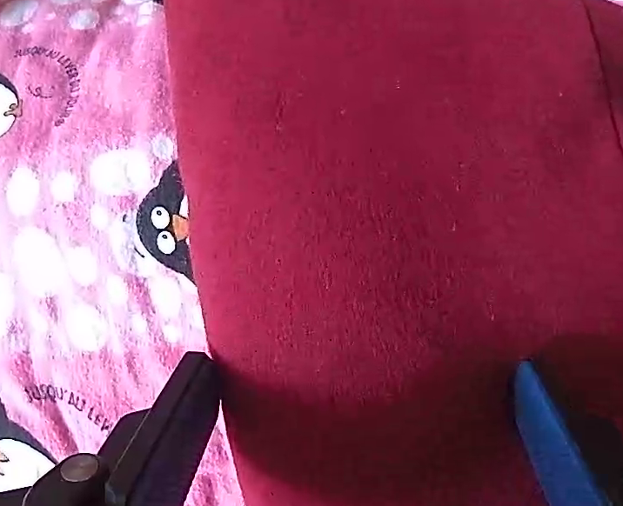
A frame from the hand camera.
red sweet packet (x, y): not in frame
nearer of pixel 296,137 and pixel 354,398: pixel 354,398
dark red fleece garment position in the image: 416,207
